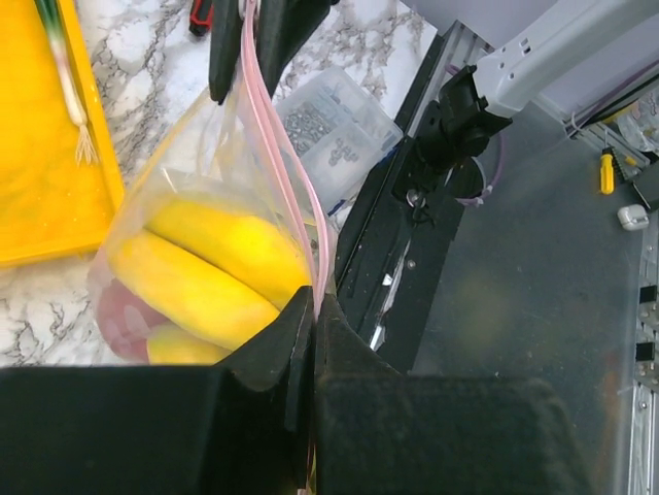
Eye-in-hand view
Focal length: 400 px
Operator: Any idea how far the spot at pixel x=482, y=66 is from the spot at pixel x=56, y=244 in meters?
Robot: About 0.475 m.
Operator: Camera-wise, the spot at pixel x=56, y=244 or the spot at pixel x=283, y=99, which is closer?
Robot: Pretty sure it's the spot at pixel x=56, y=244.
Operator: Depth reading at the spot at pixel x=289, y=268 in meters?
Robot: I'd say 0.155 m.
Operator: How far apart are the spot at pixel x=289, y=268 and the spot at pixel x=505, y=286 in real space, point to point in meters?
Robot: I'd say 0.511 m.
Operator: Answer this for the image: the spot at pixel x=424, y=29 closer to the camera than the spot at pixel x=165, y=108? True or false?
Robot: false
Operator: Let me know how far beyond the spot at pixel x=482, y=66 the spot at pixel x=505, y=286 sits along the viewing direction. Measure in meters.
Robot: The spot at pixel x=505, y=286 is 0.125 m farther back.
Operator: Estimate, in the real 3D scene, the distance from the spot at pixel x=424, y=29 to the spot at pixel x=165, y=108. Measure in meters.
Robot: Roughly 0.479 m.
